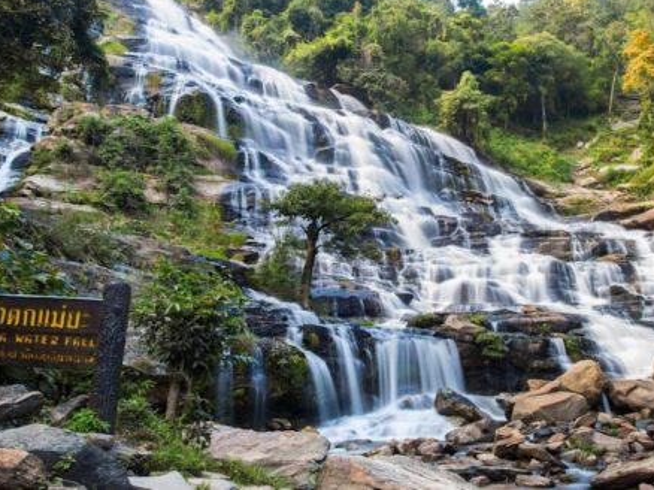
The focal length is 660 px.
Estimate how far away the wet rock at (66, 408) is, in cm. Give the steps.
Opposite edges: (50, 423), (87, 394)
Actual span ≈ 36.9 cm
Apparent span = √((87 − 50)² + (423 − 394)²) = 47 px
Depth = focal length × actual span ÷ apparent span = 660 × 36.9 ÷ 47 = 518.2 cm
